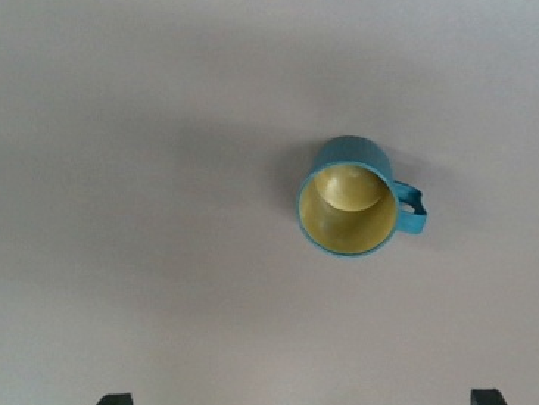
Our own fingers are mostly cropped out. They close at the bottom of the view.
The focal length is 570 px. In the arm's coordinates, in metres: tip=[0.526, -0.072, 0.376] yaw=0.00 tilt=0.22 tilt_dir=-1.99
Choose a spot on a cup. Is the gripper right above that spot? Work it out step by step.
Cup: at (352, 205)
Going straight down, the gripper lands at: (361, 129)
Offset right in the image ≈ -0.009 m
Offset up in the image ≈ -0.071 m
Image right, in the arm's axes = (cos(yaw), sin(yaw)) = (cos(0.00), sin(0.00)) = (1.000, 0.000)
Image up, in the arm's axes = (-sin(yaw), cos(yaw)) = (0.000, 1.000)
Move = offset right * image right + offset up * image up = -0.009 * (1.000, 0.000) + (-0.071) * (0.000, 1.000) = (-0.009, -0.071) m
Goal = tip + move = (0.526, -0.072) + (-0.009, -0.071) = (0.517, -0.143) m
Distance to move = sqrt((-0.009)^2 + (-0.071)^2) = 0.072 m
Lined up (within 0.02 m)? 0.072 >= 0.02, so no
